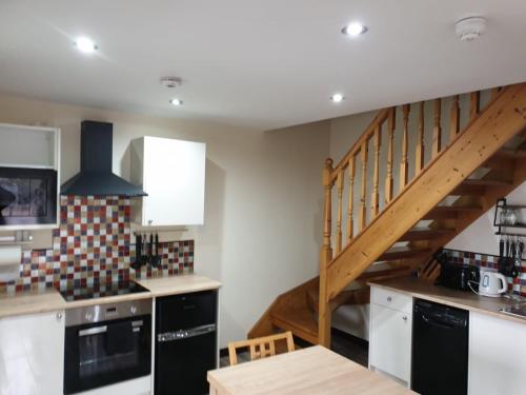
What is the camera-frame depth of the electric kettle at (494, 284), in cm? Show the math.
Edge pixels: (478, 284), (508, 284)
Physical size parallel to the image plane: about 22.9 cm
Size in pixels = 508 - 478 = 30 px
Focal length: about 400 px
Depth = focal length * physical size / size in pixels = 400 * 22.9 / 30 = 305.3 cm
